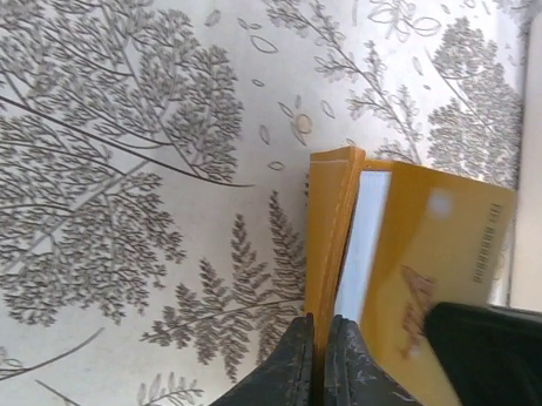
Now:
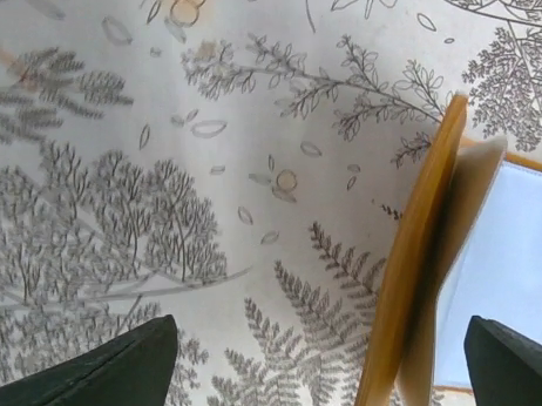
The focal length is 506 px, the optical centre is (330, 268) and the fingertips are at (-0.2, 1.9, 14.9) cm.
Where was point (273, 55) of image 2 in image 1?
[325, 23]
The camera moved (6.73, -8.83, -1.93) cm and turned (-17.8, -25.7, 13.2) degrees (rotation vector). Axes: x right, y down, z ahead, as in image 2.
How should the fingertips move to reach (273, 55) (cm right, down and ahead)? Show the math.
In image 1: (325, 23)
Lens distortion: small
Without the rotation = (325, 23) rotated by (17.8, 25.7, -13.2) degrees = (495, -271)
Shift in y = -271 − 55 = -326 px
Pixels from centre = -271 − 268 = -539 px
Depth = (focal length × move down − pixels from centre × move ahead) ÷ shift = (506 × (-8.83) − (-539) × (-1.93)) ÷ (-326) = (-4467.98 − 1040.27) ÷ (-326) = -5508.25 ÷ (-326) = 16.9 cm
Right of the camera = (x − centre x) × depth ÷ focal length = (273 − 330) × 16.9 ÷ 506 = -1.9 cm
Down from the camera = (y − centre y) × depth ÷ focal length = (55 − 268) × 16.9 ÷ 506 = -7.1 cm
Offset = (right, down, depth) − fingertips = (-1.9, -7.1, 16.9) − (-0.2, 1.9, 14.9) = (-1.7, -9.0, 2.0) cm
Between the fingers? no
